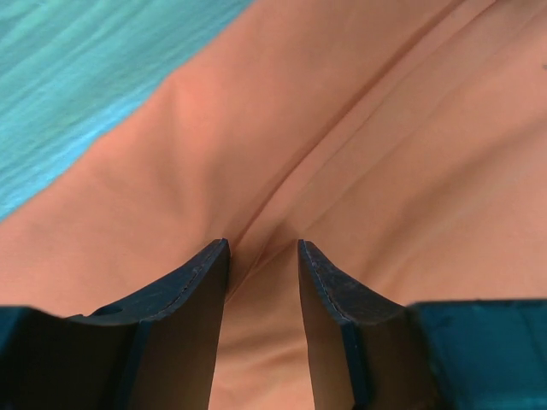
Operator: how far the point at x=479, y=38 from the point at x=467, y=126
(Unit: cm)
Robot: about 3.9 cm
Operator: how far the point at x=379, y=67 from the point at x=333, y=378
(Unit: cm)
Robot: about 13.0 cm
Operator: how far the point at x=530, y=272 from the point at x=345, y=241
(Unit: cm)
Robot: about 11.1 cm
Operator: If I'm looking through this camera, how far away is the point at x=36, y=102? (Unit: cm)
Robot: about 13.4 cm
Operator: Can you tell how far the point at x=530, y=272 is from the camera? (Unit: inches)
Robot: about 7.2 in
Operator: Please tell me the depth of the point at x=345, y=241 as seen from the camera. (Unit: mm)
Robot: about 164 mm
